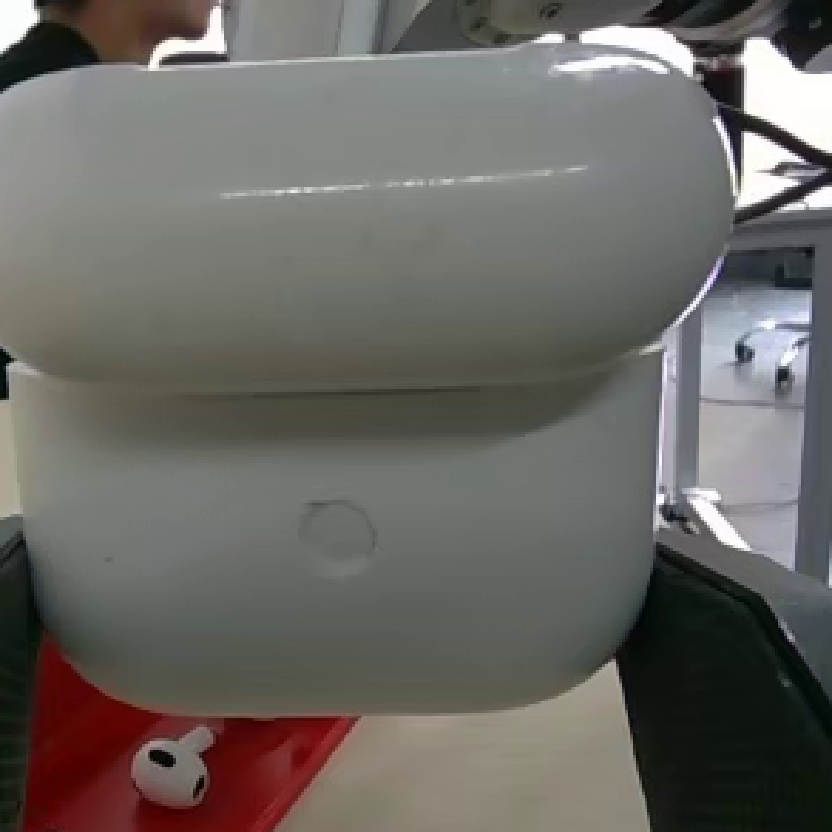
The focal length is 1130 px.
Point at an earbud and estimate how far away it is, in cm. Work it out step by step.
Pixel: (168, 768)
Endpoints: (132, 768), (205, 768)
Apparent span = 205 - 132 = 73 px
Real span ≈ 1.8 cm
Distance = focal length · real span / apparent span = 1130 · 1.8 / 73 = 27.9 cm
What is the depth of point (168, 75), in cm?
7.9
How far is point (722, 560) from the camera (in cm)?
8.4
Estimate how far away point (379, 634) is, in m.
0.086
